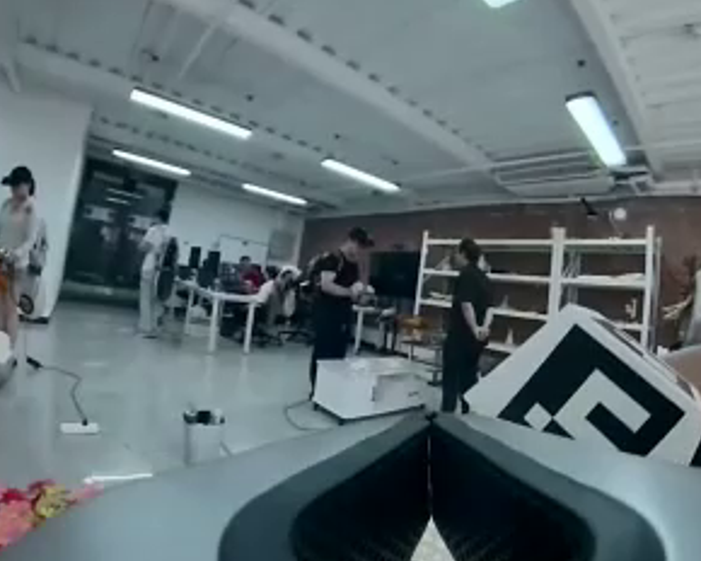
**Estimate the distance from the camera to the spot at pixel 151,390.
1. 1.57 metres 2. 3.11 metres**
2.

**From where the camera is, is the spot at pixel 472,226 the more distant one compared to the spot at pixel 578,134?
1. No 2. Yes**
2.

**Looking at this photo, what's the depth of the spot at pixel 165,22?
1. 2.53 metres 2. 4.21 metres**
1.

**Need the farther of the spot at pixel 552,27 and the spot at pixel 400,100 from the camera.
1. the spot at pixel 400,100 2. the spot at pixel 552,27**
1.

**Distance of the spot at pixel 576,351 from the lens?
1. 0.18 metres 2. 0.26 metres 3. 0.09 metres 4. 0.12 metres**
4.

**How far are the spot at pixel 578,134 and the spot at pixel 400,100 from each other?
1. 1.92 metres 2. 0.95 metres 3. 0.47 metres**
1.

